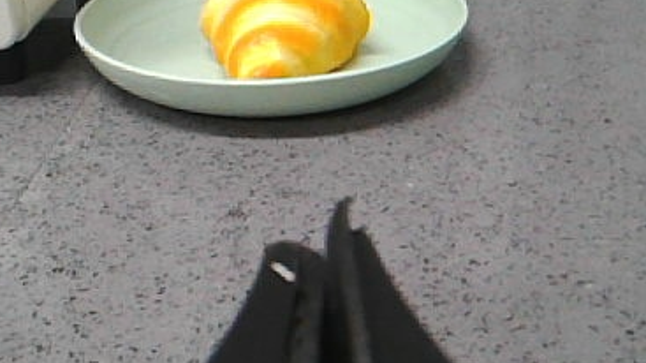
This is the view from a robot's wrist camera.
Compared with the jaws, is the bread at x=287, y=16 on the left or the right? Left for the bread at x=287, y=16.
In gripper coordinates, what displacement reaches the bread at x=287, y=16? It's 0.5 in to the left, 1.8 in down and 10.9 in forward.
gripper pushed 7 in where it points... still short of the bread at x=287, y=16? yep
